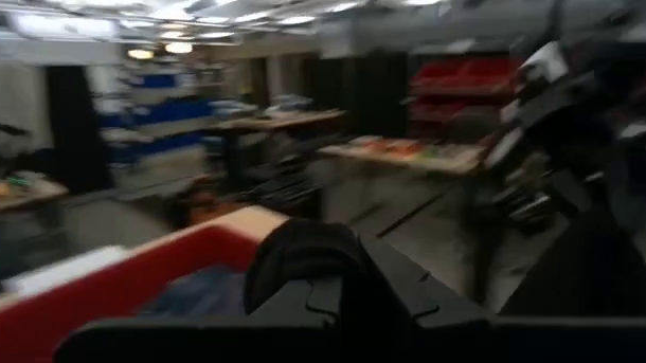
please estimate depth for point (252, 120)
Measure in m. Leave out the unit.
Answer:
3.93
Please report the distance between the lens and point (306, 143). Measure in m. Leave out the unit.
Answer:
3.90
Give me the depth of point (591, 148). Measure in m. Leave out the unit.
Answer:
0.31
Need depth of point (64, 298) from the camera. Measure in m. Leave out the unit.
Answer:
0.72
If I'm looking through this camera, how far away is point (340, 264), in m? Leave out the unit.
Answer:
0.08
